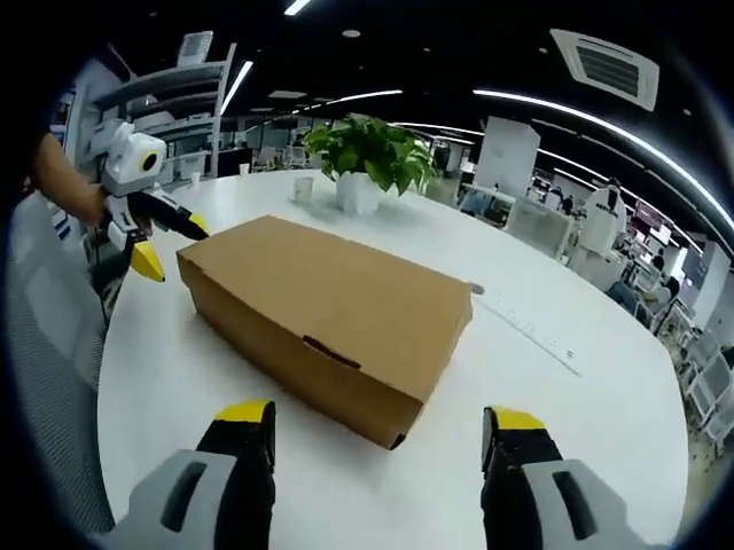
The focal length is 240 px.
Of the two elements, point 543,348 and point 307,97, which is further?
point 307,97

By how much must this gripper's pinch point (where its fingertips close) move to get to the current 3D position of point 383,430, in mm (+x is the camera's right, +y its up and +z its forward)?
(-8, -42, 27)

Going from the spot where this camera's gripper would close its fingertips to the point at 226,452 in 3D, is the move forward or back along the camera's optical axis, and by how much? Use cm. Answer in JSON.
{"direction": "back", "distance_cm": 6.9}

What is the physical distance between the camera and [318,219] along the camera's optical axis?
1.986ft

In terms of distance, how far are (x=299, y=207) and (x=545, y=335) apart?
71.2 cm

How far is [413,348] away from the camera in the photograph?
0.149 meters

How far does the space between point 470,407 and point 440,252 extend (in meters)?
0.392

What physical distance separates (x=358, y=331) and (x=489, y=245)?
0.645 metres

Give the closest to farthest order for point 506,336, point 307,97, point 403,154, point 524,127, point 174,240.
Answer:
point 506,336
point 174,240
point 403,154
point 524,127
point 307,97

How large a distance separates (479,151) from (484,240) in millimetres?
5480

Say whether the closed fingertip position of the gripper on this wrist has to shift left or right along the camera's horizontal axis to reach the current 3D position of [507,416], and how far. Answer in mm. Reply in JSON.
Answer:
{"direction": "right", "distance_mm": 43}

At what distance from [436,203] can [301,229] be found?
94.9 cm

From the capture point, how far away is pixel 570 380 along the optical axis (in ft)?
0.828

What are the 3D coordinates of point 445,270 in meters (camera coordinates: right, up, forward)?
(0.132, 0.046, 0.465)

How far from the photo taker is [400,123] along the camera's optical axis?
4.973 meters

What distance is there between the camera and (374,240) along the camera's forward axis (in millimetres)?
537

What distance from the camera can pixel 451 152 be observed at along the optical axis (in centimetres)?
505.9

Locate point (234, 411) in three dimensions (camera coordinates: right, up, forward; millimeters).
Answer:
(-64, -52, 85)

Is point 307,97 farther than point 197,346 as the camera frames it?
Yes

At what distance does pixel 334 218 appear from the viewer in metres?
0.632

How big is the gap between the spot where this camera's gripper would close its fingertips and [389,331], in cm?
4.4

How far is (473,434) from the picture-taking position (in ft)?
0.617

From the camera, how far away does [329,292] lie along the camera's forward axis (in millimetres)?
185

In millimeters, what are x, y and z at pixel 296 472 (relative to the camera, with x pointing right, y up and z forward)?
(-63, -136, 140)

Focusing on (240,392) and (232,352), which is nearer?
(240,392)

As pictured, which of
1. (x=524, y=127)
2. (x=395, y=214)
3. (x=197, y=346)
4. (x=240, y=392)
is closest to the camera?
(x=240, y=392)

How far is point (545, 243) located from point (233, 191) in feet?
6.093
